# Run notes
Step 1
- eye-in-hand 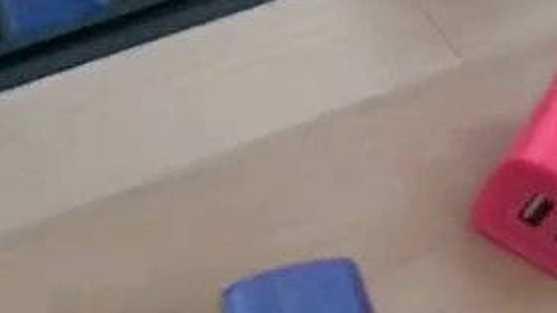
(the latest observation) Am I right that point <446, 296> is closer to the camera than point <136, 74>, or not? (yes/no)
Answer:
yes
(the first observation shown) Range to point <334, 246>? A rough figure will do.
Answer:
151 mm
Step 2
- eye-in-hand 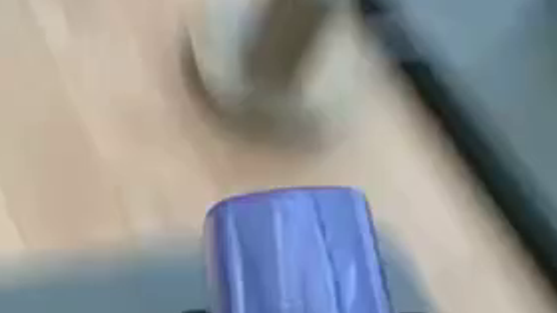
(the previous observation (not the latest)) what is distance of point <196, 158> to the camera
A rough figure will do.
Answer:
164 mm
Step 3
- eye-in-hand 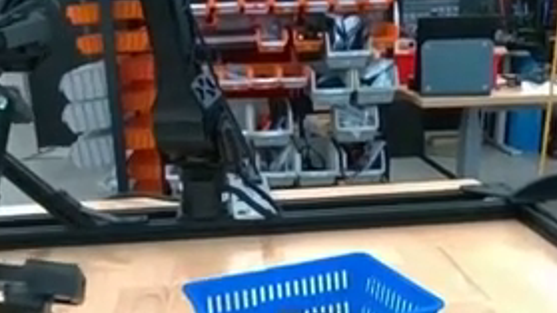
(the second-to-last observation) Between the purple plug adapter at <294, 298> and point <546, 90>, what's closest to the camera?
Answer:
the purple plug adapter at <294, 298>
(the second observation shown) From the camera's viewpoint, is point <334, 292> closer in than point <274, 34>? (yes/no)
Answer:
yes
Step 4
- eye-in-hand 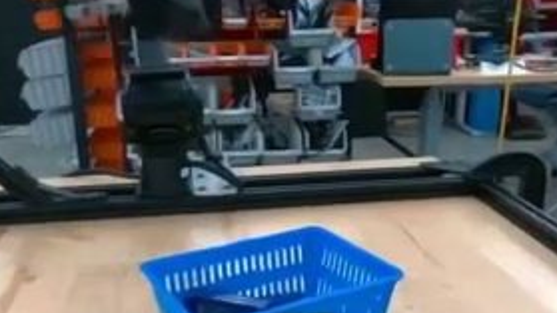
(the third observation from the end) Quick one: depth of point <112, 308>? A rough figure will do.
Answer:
250 mm
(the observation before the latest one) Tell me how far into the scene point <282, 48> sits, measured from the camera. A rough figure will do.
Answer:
2161 mm
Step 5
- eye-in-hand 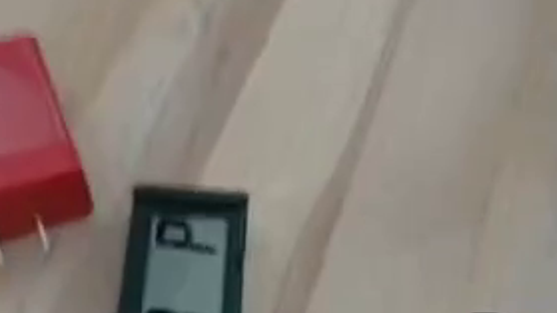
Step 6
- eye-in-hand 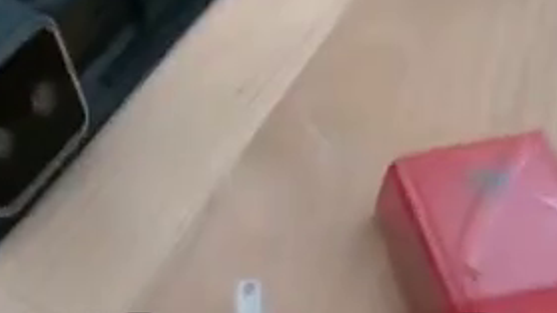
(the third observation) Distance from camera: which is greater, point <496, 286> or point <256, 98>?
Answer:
point <256, 98>
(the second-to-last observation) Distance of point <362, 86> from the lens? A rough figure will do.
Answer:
241 mm
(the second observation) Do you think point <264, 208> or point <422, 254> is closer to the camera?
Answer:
point <264, 208>
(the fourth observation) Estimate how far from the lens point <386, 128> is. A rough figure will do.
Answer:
3333 mm
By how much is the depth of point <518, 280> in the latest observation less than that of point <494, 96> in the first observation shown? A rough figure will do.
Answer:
28 mm
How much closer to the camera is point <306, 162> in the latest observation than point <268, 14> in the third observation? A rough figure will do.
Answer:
1946 mm
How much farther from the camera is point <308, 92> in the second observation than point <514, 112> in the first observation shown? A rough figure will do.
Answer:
177 mm
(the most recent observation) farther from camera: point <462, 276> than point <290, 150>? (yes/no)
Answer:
no
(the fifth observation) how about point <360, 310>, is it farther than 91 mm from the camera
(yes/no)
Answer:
yes
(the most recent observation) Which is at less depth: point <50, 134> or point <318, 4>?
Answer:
point <50, 134>
